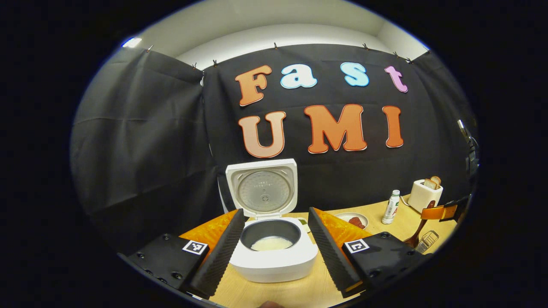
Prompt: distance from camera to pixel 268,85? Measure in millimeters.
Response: 790mm.

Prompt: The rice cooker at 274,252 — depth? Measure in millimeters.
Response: 282mm.

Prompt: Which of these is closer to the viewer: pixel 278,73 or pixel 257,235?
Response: Pixel 257,235.

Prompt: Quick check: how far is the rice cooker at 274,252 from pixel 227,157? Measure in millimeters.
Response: 824mm.

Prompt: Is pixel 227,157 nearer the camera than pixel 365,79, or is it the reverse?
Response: Pixel 365,79.

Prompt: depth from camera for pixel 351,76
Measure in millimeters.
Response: 623mm.

